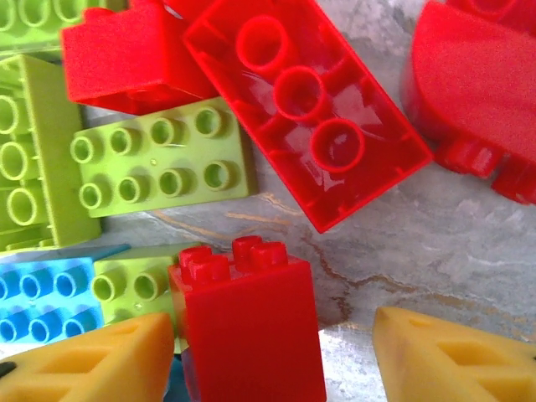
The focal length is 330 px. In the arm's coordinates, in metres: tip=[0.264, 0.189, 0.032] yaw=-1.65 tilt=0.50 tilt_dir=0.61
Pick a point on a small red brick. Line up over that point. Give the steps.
Small red brick: pixel (247, 322)
Where the gripper would land: (272, 325)
Gap right in the image ≈ -0.001 m
Gap up in the image ≈ 0.008 m
Image right, in the arm's axes = (cos(yaw), sin(yaw)) = (cos(-1.65), sin(-1.65)) = (-0.079, -0.997)
Image up, in the arm's axes = (-sin(yaw), cos(yaw)) = (0.997, -0.079)
Move = gap right × image right + gap up × image up = -0.001 × (-0.079, -0.997) + 0.008 × (0.997, -0.079) = (0.008, 0.000) m
New position = tip + move = (0.264, 0.189) + (0.008, 0.000) = (0.272, 0.189) m
Length of the move = √(0.008² + 0.000²) = 0.008 m
Lined up to begin with (within 0.02 m)? 0.008 < 0.02, so yes
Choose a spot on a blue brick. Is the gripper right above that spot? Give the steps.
Blue brick: pixel (41, 297)
Where the gripper would land: (272, 325)
Gap right in the image ≈ -0.089 m
Gap up in the image ≈ 0.000 m
Image right, in the arm's axes = (cos(yaw), sin(yaw)) = (cos(-1.65), sin(-1.65)) = (-0.079, -0.997)
Image up, in the arm's axes = (-sin(yaw), cos(yaw)) = (0.997, -0.079)
Move = gap right × image right + gap up × image up = -0.089 × (-0.079, -0.997) + 0.000 × (0.997, -0.079) = (0.007, 0.089) m
New position = tip + move = (0.264, 0.189) + (0.007, 0.089) = (0.271, 0.278) m
Length of the move = √(0.007² + 0.089²) = 0.089 m
Lined up (within 0.02 m)? 0.089 ≥ 0.02, so no
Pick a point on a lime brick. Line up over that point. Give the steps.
Lime brick: pixel (134, 286)
Where the gripper would land: (272, 325)
Gap right in the image ≈ -0.044 m
Gap up in the image ≈ 0.009 m
Image right, in the arm's axes = (cos(yaw), sin(yaw)) = (cos(-1.65), sin(-1.65)) = (-0.079, -0.997)
Image up, in the arm's axes = (-sin(yaw), cos(yaw)) = (0.997, -0.079)
Move = gap right × image right + gap up × image up = -0.044 × (-0.079, -0.997) + 0.009 × (0.997, -0.079) = (0.012, 0.043) m
New position = tip + move = (0.264, 0.189) + (0.012, 0.043) = (0.276, 0.232) m
Length of the move = √(0.012² + 0.043²) = 0.045 m
Lined up to begin with (within 0.02 m)? 0.045 ≥ 0.02, so no
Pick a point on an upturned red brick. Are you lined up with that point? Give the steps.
Upturned red brick: pixel (306, 117)
Where the gripper would land: (272, 325)
Gap right in the image ≈ 0.012 m
Gap up in the image ≈ 0.056 m
Image right, in the arm's axes = (cos(yaw), sin(yaw)) = (cos(-1.65), sin(-1.65)) = (-0.079, -0.997)
Image up, in the arm's axes = (-sin(yaw), cos(yaw)) = (0.997, -0.079)
Move = gap right × image right + gap up × image up = 0.012 × (-0.079, -0.997) + 0.056 × (0.997, -0.079) = (0.055, -0.016) m
New position = tip + move = (0.264, 0.189) + (0.055, -0.016) = (0.319, 0.173) m
Length of the move = √(0.055² + (-0.016)²) = 0.057 m
Lined up (within 0.02 m)? 0.057 ≥ 0.02, so no
